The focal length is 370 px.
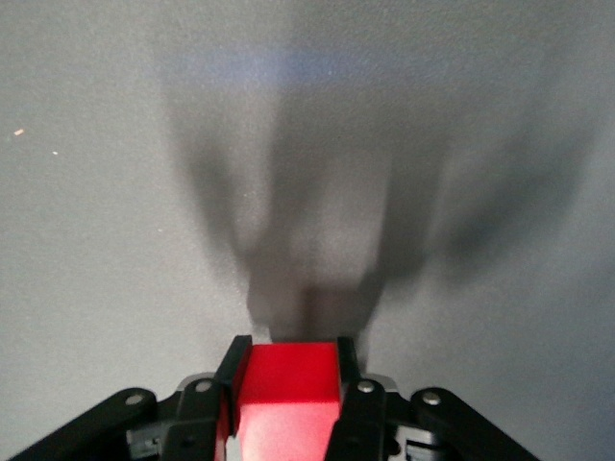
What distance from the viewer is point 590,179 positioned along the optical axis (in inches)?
4.79

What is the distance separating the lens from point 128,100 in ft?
0.39

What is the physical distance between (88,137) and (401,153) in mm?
104

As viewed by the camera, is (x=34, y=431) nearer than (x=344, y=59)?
No

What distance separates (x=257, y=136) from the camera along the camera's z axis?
12.2cm

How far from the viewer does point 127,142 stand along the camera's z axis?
0.12 m

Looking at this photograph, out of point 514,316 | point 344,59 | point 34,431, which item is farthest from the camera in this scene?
point 34,431

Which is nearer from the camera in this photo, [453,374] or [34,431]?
[453,374]

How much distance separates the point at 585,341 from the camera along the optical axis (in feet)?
0.52

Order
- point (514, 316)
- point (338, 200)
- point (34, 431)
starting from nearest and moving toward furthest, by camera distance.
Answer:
point (338, 200) → point (514, 316) → point (34, 431)

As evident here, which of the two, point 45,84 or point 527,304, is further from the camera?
point 527,304

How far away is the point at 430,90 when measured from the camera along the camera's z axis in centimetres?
11.1

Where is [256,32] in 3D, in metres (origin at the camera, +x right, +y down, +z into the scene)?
(-0.015, -0.057, 0.106)

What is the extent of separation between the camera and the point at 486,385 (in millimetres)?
174

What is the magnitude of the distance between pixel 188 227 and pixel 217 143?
0.116 ft

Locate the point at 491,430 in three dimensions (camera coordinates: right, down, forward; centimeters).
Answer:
(4.6, 5.0, 9.3)

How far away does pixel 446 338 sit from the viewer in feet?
0.53

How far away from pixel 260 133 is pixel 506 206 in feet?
0.29

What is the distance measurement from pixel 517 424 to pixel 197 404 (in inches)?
6.55

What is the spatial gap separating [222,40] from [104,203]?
0.241 feet

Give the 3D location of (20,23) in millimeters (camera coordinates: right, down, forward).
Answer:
(-84, -61, 107)

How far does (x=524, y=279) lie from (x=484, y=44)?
89 millimetres

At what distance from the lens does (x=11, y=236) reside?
144mm
